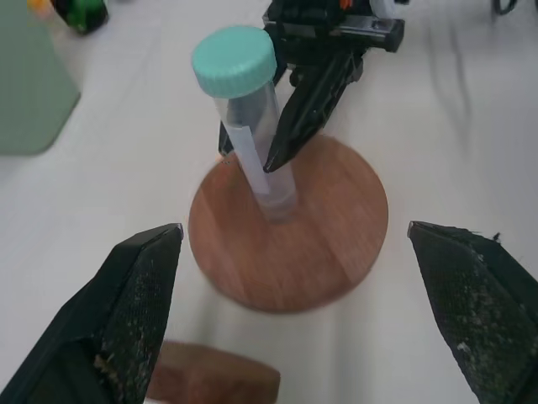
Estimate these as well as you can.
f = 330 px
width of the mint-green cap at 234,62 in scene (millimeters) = 32
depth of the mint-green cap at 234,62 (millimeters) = 126
